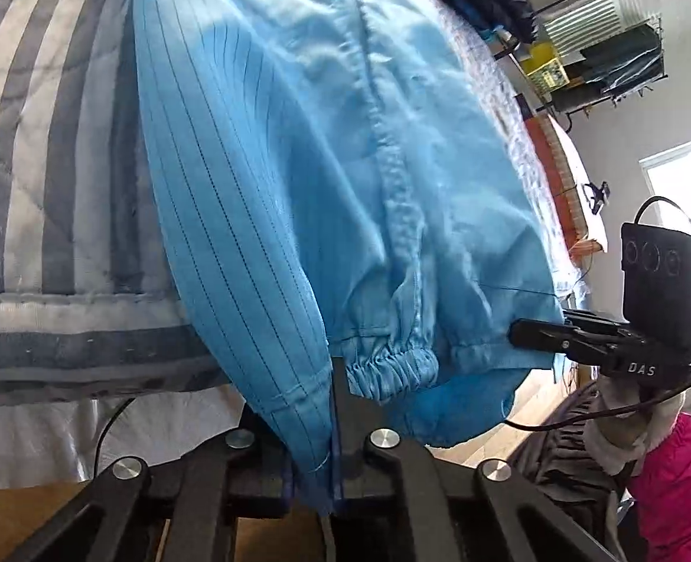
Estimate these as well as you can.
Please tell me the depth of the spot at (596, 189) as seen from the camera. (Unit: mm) Around 1769 mm
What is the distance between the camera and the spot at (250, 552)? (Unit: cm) Around 42.6 cm
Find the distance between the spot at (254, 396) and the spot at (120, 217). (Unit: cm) Around 7.4 cm
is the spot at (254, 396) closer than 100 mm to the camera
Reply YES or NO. YES
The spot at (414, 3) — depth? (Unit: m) Around 0.298 m
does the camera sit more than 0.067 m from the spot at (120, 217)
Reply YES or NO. YES
